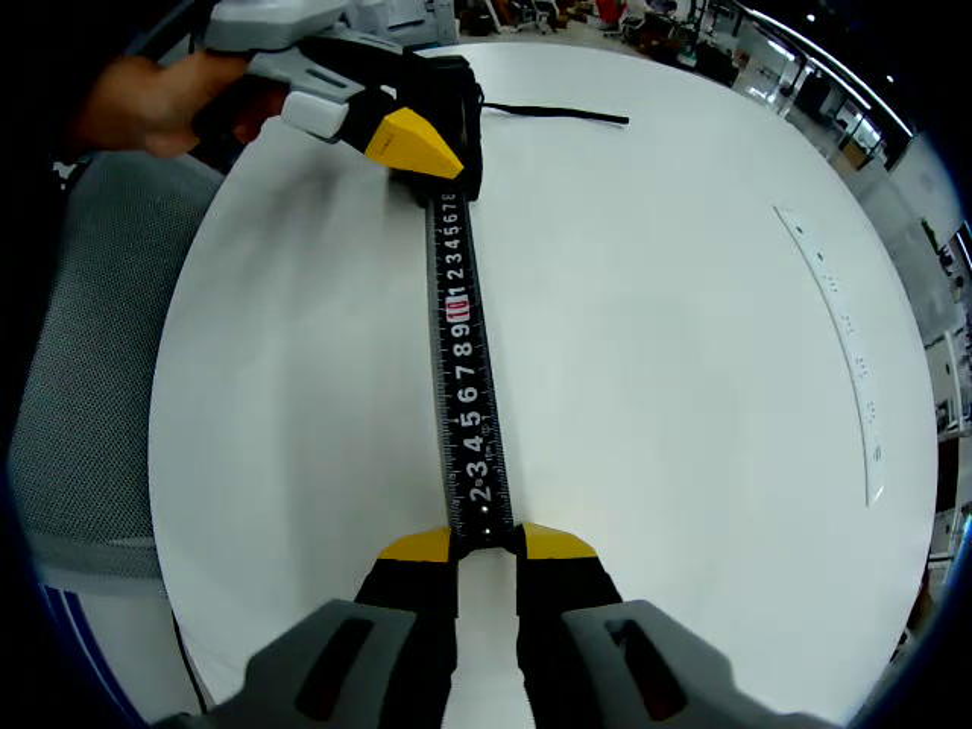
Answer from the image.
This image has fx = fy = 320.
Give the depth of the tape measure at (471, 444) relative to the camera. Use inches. 4.7 in
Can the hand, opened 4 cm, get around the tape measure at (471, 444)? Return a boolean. true
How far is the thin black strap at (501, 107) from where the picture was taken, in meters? 0.206 m
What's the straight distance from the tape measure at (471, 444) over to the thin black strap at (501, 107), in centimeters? 27.4 cm
